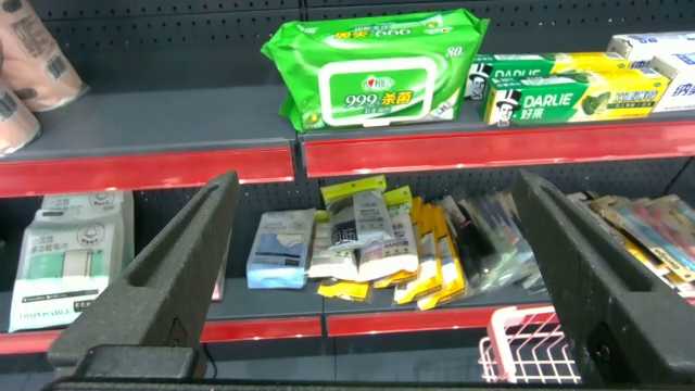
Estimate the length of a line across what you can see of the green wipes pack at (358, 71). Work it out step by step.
Physical span ≈ 19.3 cm
Opposite edges: (282, 77), (471, 64)
Apparent span = √((471 − 282)² + (77 − 64)²) = 189 px
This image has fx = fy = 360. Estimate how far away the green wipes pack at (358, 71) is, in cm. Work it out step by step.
Distance = focal length × physical span ÷ apparent span = 360 × 19.3 ÷ 189 = 36.8 cm
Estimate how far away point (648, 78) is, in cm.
38.8
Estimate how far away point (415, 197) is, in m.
0.867
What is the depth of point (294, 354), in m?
1.011
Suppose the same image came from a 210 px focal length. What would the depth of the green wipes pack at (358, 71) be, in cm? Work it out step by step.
Distance = focal length × physical span ÷ apparent span = 210 × 19.3 ÷ 189 = 21.4 cm
